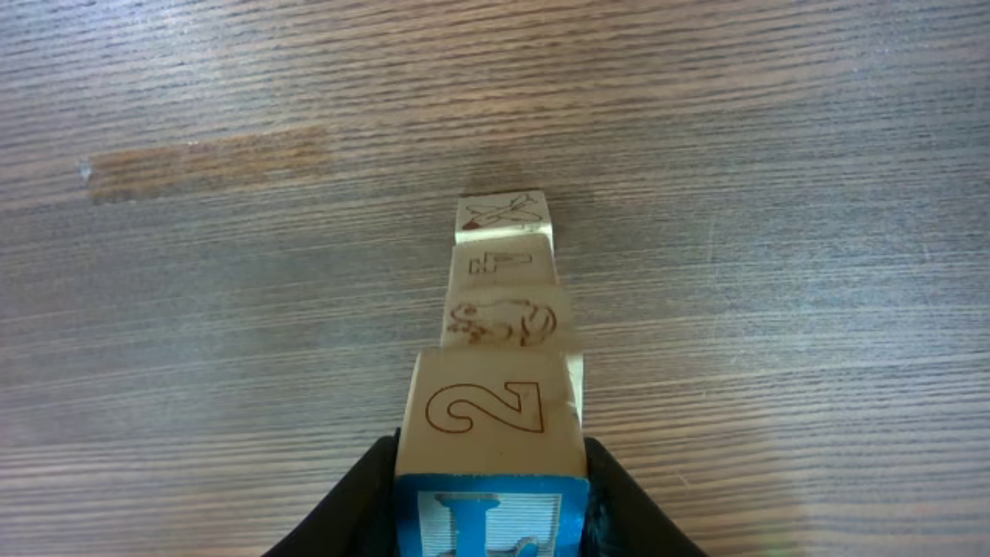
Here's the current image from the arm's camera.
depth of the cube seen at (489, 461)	3.0 inches
